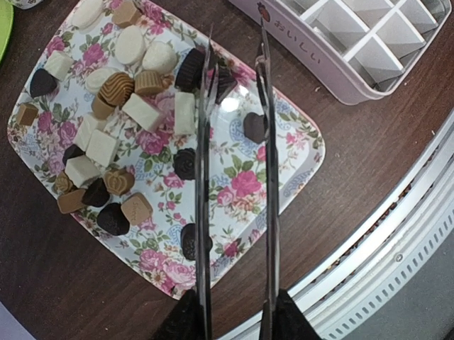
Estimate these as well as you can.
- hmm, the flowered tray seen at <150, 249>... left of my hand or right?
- left
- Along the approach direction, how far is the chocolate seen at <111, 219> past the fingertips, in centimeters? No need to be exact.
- about 10 centimeters
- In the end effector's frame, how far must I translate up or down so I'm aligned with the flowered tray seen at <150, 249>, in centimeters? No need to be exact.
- 7 centimeters down
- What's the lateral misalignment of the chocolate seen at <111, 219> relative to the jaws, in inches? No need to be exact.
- 5 inches left
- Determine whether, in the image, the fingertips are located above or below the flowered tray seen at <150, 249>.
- below
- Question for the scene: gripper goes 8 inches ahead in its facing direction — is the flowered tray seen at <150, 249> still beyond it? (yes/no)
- no
